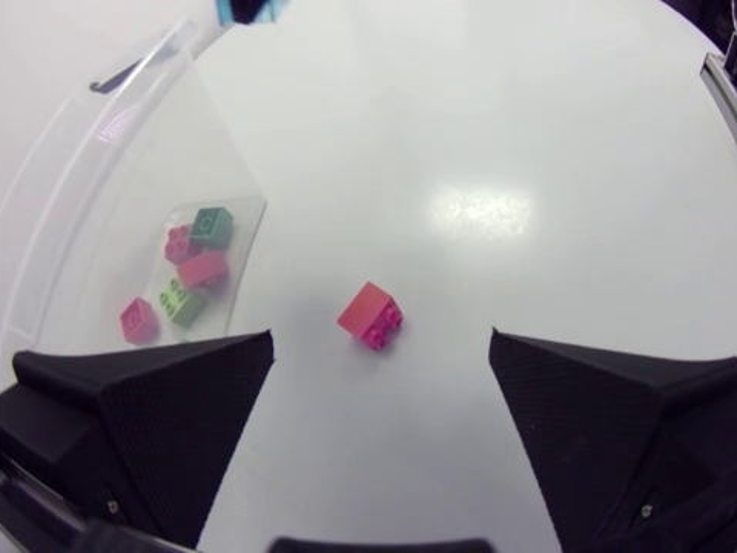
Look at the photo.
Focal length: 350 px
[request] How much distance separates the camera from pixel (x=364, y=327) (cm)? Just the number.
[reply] 20.0
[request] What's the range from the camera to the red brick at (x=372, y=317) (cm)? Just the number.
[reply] 20.1
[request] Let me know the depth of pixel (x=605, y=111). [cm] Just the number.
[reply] 24.8
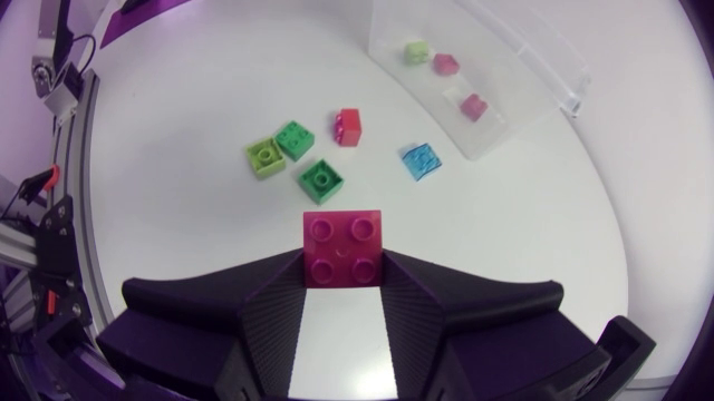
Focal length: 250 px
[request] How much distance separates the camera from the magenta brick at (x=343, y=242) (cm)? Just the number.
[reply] 10.0
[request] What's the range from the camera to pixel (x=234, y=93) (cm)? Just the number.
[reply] 29.3
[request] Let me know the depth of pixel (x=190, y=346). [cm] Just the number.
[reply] 3.2
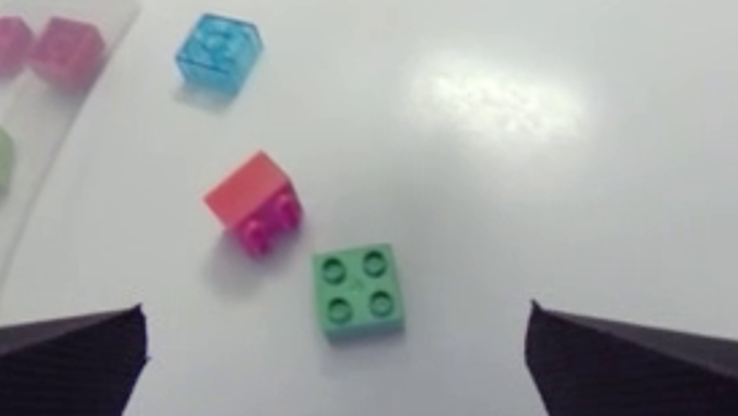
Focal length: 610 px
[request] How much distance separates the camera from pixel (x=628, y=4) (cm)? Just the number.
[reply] 30.4
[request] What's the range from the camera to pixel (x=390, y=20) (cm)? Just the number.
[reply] 30.7
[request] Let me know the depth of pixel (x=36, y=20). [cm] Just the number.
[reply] 23.8
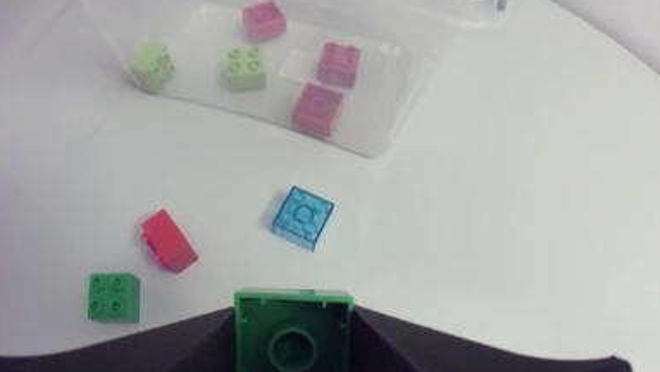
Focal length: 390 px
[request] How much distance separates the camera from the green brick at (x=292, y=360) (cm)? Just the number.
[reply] 9.4
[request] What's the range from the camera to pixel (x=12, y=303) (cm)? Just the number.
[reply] 22.1
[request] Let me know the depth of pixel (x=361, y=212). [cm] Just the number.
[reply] 28.1
